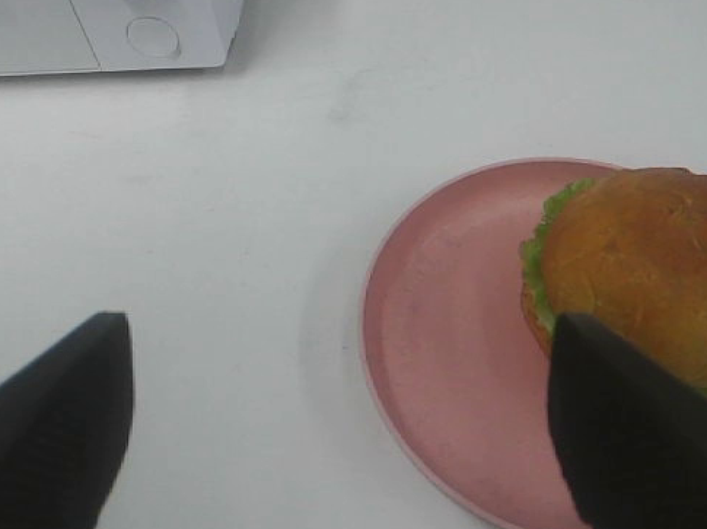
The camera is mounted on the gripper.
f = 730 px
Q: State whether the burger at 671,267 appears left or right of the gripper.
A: Right
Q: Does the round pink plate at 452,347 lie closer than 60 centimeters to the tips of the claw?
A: Yep
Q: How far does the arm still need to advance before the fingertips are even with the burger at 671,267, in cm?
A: About 15.3 centimeters
